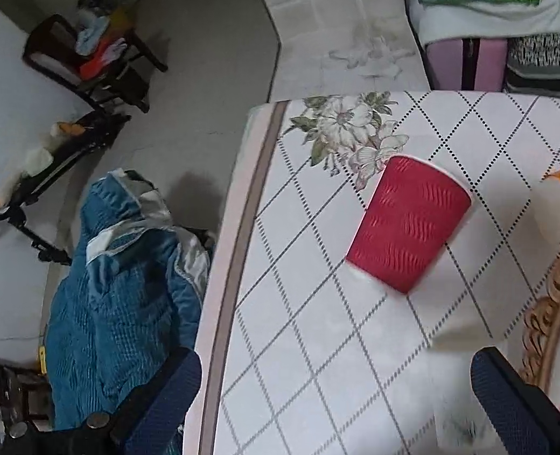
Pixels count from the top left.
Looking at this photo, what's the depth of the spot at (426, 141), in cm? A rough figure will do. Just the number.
33
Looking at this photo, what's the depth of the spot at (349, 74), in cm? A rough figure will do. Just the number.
79
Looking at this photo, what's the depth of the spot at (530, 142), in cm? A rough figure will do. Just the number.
28
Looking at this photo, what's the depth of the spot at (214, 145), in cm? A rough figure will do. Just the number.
152
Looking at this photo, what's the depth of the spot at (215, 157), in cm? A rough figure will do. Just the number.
148
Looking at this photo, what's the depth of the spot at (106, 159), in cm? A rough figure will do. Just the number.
191
